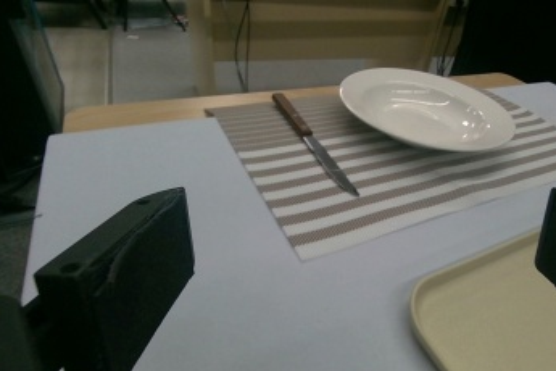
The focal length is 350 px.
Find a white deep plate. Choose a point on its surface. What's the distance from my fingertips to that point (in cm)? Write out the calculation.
Where the fingertips would meet: pixel (358, 200), depth ≈ 11.2 cm
White deep plate: pixel (424, 105), depth ≈ 48.2 cm
Forward = object depth - fingertip depth = 48.2 - 11.2 = 37.0 cm
Right of the fingertips ≈ 12.4 cm
Down from the fingertips ≈ -12.3 cm
Straight-line distance = √(forward² + right² + down²) = √(37.0² + 12.4² + (-12.3)²) = 40.9 cm
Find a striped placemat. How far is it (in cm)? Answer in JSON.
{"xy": [435, 183], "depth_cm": 35.6}
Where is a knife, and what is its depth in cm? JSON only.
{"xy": [316, 152], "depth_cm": 36.6}
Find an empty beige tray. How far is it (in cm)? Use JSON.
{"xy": [508, 321], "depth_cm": 23.5}
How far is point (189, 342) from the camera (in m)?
0.200
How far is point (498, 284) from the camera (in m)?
0.258
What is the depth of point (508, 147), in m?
0.441
